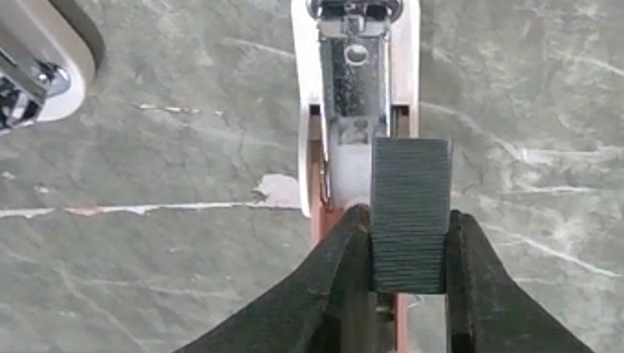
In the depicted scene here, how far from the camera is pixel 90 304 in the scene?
0.267 meters

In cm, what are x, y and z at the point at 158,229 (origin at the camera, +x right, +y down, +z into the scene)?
(-4.2, 1.5, 23.7)

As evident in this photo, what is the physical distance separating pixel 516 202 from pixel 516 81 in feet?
0.145

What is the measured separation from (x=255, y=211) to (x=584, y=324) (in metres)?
0.119

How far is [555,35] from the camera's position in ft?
0.577

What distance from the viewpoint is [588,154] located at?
20.2 centimetres

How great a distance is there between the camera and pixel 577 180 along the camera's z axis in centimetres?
20.9

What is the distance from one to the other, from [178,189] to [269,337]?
13.9 centimetres

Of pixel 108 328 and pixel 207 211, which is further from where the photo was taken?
pixel 108 328

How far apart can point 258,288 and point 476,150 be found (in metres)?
0.088

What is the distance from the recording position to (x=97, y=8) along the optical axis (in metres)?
0.183

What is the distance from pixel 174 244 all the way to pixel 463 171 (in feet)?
0.289

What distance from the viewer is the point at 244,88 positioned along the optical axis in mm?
196

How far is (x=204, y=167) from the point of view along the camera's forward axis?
217mm

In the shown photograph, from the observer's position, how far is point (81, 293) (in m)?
0.263

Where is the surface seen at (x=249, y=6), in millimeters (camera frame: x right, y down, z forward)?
(-13, -38, 178)

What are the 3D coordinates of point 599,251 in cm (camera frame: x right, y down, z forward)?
(8.7, 2.3, 23.1)

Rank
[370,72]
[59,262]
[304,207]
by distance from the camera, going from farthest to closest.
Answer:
[59,262], [304,207], [370,72]

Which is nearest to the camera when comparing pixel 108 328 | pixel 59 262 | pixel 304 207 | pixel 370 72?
pixel 370 72

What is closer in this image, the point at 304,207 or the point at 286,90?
the point at 286,90

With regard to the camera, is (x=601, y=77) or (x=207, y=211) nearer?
(x=601, y=77)

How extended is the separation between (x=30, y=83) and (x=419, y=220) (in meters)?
0.096

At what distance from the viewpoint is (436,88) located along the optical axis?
19.1 centimetres
